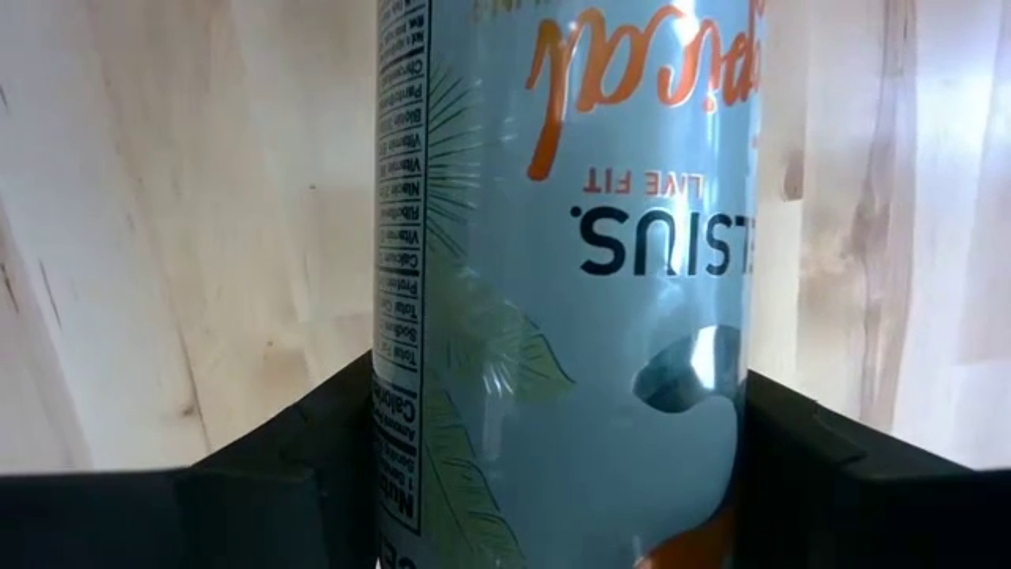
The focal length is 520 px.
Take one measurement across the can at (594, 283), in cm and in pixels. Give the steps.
Physical size ≈ 5.2 cm
Edge pixels: (374, 281), (747, 286)
Apparent size = √((747 - 374)² + (286 - 281)²) = 373 px
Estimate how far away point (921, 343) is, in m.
0.247
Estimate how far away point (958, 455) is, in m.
0.266
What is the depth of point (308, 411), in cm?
7.3
